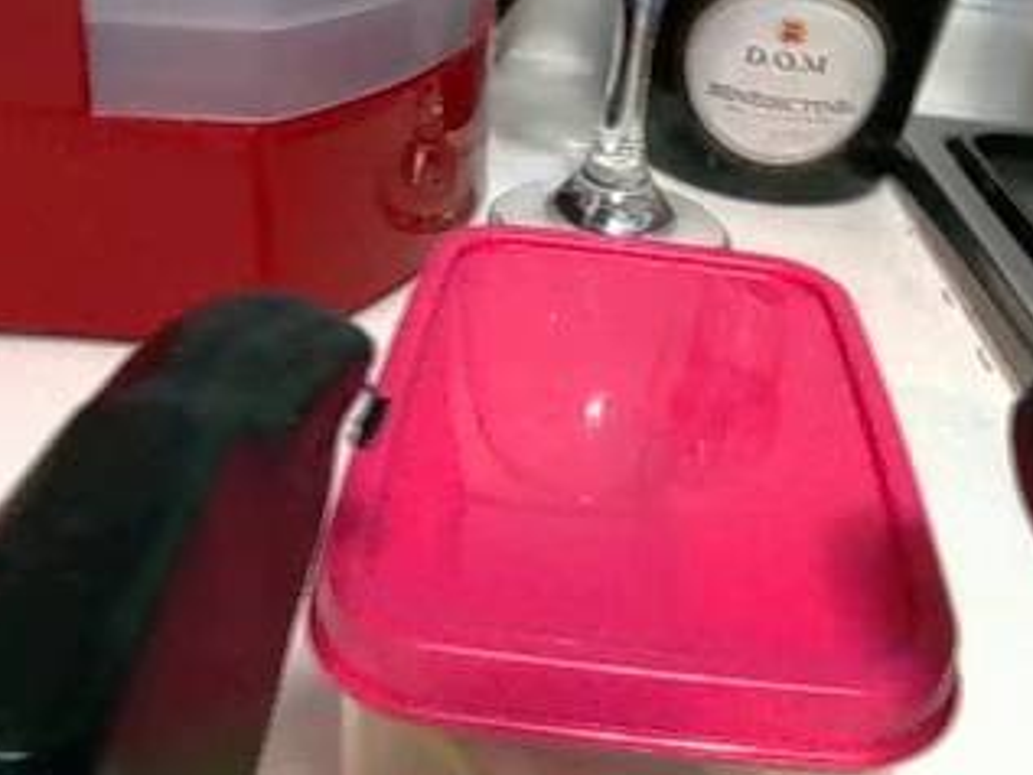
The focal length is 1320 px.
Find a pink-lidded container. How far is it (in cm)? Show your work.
Position in the image: (633, 623)
Opposite edges: (314, 634), (953, 634)
Size in pixels = 953 - 314 = 639 px
Physical size: about 5.5 cm
Depth = focal length * physical size / size in pixels = 1320 * 5.5 / 639 = 11.4 cm
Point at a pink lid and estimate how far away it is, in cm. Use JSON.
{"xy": [633, 519], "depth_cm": 12.7}
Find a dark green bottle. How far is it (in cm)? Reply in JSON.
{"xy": [806, 14], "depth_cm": 35.2}
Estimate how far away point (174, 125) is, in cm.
25.6
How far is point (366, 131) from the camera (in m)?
0.28
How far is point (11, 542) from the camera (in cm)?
6.6
